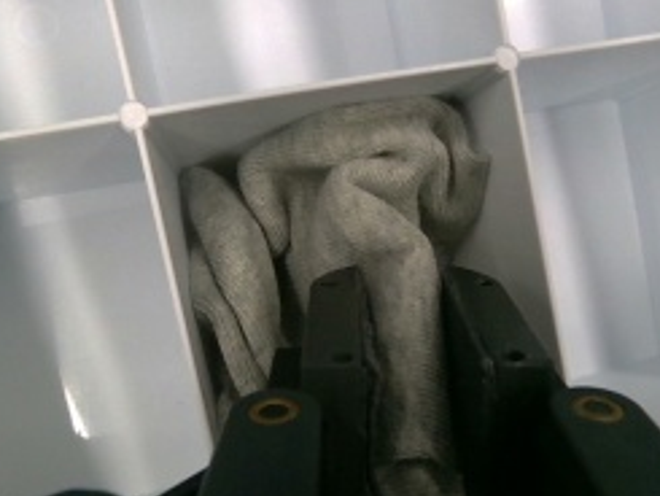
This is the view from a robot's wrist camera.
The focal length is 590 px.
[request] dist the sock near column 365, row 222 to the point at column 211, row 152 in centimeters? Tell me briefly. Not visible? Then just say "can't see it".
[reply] 3.2 cm or so.
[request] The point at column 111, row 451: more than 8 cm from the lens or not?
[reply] yes
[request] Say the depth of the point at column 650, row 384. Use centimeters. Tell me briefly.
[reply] About 14.1 cm from the camera.
